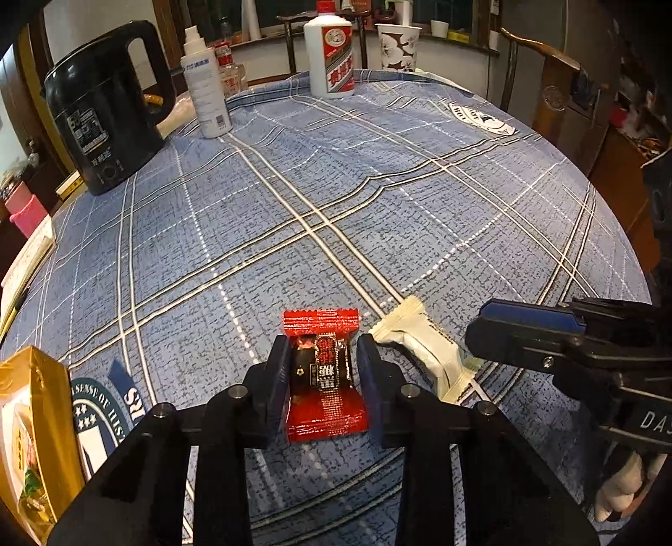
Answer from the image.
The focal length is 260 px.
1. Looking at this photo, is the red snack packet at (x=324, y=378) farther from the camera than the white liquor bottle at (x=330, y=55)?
nope
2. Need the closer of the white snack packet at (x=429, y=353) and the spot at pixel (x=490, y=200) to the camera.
The white snack packet at (x=429, y=353) is nearer.
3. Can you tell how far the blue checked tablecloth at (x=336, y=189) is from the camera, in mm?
Close to 204 mm.
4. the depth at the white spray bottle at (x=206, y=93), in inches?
The depth is 9.8 in.
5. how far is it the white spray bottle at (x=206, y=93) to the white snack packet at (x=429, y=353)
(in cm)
Approximately 36.8 cm.
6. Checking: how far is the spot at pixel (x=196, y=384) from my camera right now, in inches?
Approximately 4.7 in.
